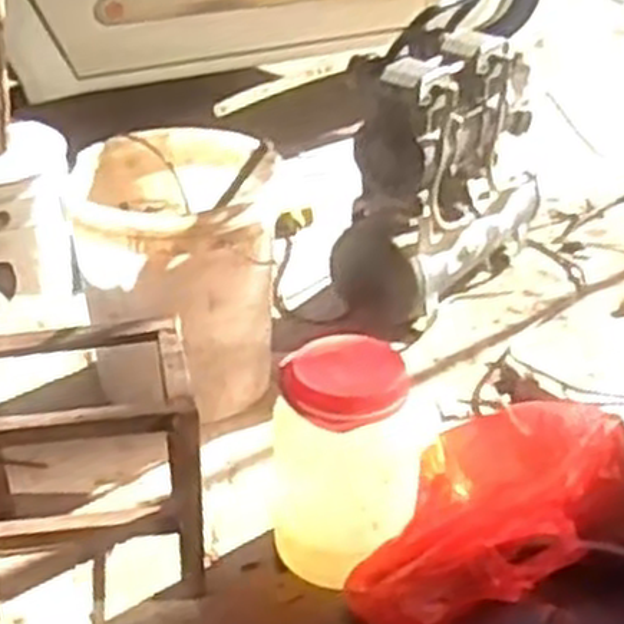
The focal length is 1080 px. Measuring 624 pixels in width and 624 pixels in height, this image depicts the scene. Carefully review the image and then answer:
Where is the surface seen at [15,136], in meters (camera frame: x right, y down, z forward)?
(-0.556, -0.328, 1.993)

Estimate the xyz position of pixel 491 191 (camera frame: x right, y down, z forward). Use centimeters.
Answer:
(29.2, -19.7, 179.0)

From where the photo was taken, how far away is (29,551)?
126.9 cm

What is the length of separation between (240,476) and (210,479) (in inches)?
2.03

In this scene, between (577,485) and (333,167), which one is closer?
(577,485)

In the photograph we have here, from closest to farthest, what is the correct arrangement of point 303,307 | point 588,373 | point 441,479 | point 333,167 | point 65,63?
1. point 441,479
2. point 588,373
3. point 303,307
4. point 333,167
5. point 65,63

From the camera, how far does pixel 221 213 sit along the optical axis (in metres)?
1.40

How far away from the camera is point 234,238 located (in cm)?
142.1

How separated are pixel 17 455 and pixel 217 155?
0.53m

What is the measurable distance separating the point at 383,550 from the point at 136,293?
488 millimetres

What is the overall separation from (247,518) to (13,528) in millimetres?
313

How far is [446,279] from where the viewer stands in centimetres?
173.9

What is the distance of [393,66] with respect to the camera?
63.31 inches

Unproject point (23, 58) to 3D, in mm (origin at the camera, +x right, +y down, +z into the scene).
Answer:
(-661, -583, 2448)

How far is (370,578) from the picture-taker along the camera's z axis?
121.9 centimetres

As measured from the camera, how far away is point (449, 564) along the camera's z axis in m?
1.24

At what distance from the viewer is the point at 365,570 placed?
1.23m

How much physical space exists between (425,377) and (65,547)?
0.65m

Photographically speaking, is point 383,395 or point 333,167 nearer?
point 383,395

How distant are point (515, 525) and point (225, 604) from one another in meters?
0.35

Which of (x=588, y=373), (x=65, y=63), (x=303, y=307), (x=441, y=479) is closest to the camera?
(x=441, y=479)

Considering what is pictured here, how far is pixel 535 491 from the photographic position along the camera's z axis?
126.2 cm

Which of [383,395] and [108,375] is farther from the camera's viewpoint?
[108,375]
